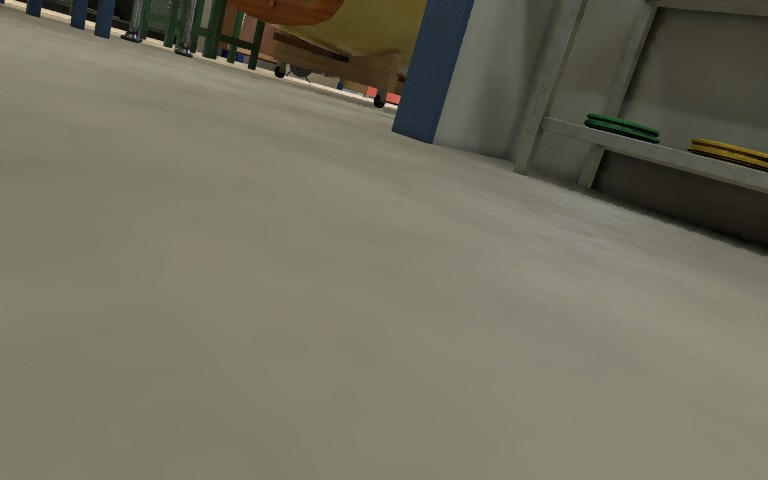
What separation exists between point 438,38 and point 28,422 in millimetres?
1551

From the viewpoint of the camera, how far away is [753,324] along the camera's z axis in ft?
1.474

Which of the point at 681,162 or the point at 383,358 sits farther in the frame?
the point at 681,162

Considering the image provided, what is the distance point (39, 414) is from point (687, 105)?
1.677m

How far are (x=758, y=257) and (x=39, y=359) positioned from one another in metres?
1.168

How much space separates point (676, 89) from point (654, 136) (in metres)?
0.340

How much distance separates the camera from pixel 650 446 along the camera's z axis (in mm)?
200

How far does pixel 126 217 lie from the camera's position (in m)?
0.280

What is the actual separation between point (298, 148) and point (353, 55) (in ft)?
12.294

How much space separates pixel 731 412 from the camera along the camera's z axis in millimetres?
253

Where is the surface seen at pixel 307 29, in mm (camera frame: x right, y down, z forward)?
(-500, -1377, 3669)

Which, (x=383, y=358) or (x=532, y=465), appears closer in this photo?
(x=532, y=465)

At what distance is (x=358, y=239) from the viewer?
1.193ft

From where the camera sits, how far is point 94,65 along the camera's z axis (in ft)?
3.422

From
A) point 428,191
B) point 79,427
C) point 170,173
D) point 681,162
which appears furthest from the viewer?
point 681,162

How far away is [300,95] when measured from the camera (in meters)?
2.356

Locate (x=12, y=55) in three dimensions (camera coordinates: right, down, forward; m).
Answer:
(-0.549, -0.273, 0.829)

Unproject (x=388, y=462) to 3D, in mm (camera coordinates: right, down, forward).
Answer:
(1, 60, 150)

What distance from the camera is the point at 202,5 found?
467.5 centimetres

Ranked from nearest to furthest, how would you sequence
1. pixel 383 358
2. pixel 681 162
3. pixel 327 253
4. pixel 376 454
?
pixel 376 454 → pixel 383 358 → pixel 327 253 → pixel 681 162

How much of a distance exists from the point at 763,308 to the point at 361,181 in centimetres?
40.9

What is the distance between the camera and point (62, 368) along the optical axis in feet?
0.493
